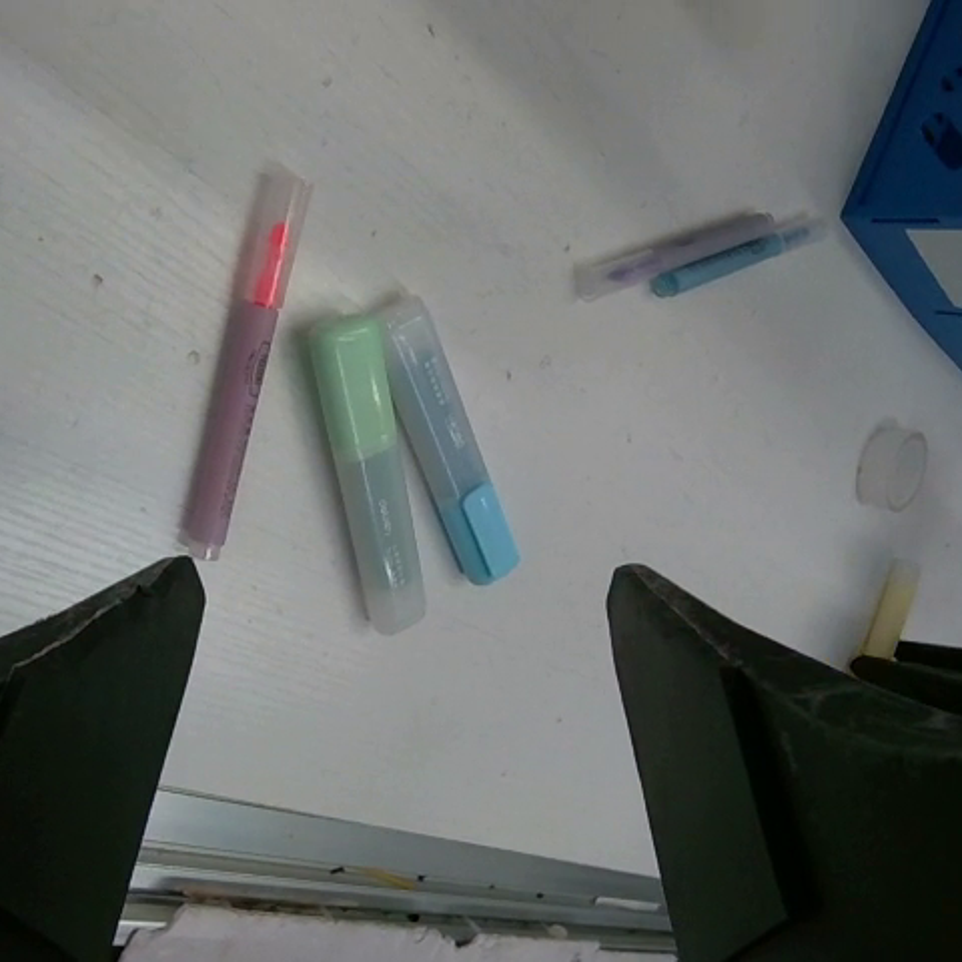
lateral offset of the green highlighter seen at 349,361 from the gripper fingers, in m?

0.021 metres left

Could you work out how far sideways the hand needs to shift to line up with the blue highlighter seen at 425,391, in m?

0.003 metres right

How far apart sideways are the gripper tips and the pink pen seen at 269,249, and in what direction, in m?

0.044 metres left

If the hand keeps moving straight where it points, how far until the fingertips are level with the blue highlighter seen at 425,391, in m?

0.119 metres

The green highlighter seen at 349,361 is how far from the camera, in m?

0.250 metres

